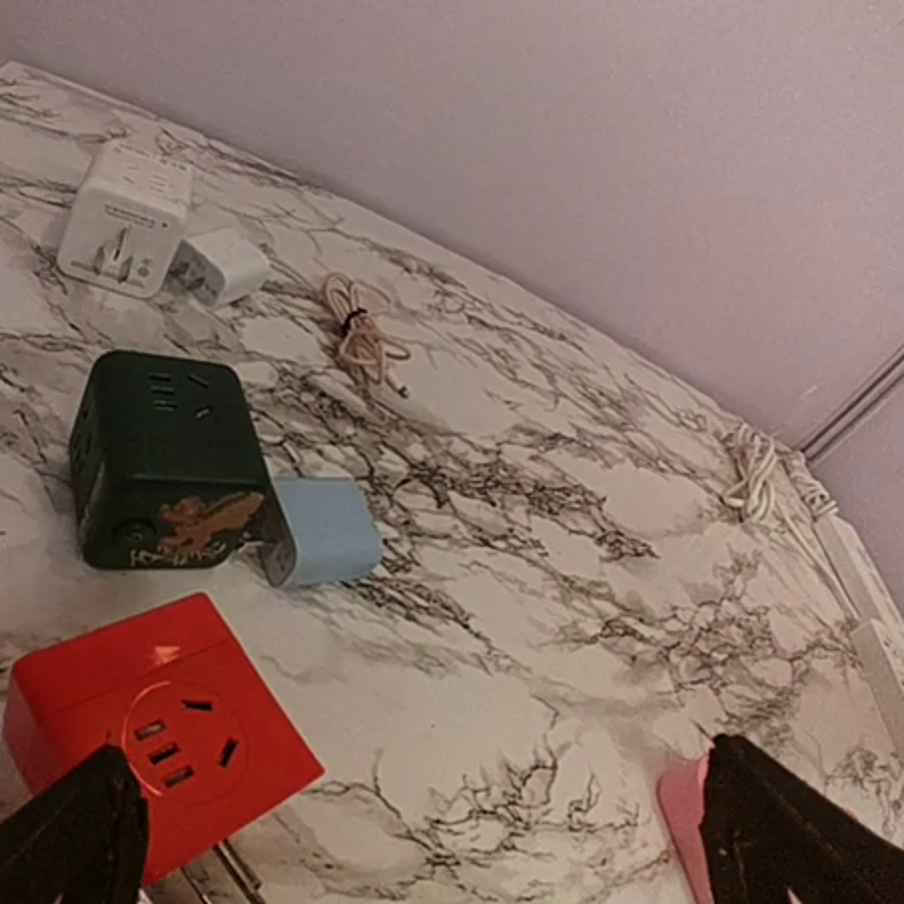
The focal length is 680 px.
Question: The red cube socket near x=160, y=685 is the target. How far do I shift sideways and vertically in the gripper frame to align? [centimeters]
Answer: 6.3 centimeters to the left, 2.8 centimeters down.

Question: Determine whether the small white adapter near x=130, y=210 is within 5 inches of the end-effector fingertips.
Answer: No.

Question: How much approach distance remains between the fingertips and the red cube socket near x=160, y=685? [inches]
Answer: About 1.8 inches.

